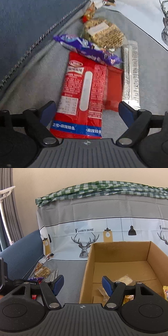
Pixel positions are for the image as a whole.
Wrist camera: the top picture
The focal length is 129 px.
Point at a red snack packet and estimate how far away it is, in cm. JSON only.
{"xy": [83, 95], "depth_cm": 16.6}
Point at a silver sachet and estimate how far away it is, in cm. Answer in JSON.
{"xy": [131, 74], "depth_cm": 22.4}
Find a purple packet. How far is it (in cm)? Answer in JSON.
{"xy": [88, 49], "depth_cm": 19.3}
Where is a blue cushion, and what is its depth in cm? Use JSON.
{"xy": [5, 17], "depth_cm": 8.0}
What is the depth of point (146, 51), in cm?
28.7
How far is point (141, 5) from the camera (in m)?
0.37
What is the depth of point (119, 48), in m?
0.26
